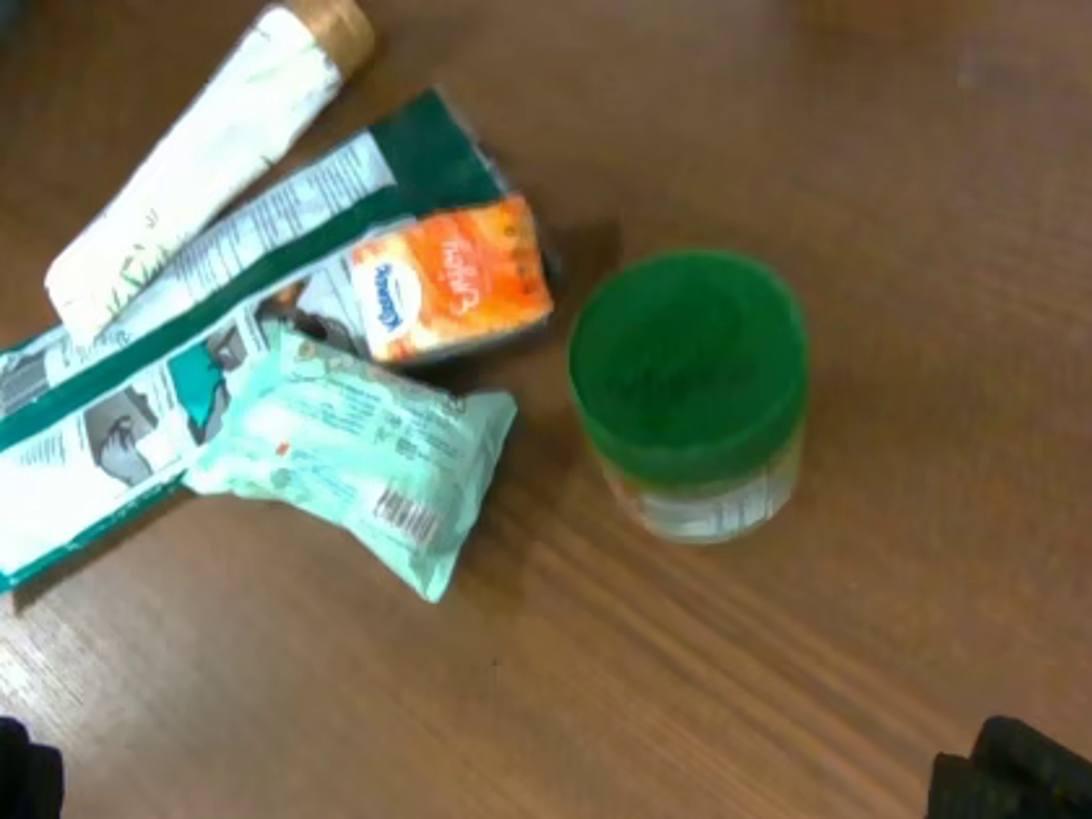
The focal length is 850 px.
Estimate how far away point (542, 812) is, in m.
0.280
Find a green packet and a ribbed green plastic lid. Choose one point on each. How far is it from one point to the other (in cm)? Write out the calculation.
Green packet: at (84, 425), depth ≈ 39.7 cm
Ribbed green plastic lid: at (685, 354), depth ≈ 23.5 cm
Gap across the image ≈ 23.8 cm
Depth gap = 39.7 - 23.5 = 16.2 cm
Straight-line distance = √(gap across the image² + depth gap²) = √(23.8² + 16.2²) = 28.8 cm
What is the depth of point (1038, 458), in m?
0.274
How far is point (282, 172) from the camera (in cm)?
44.2
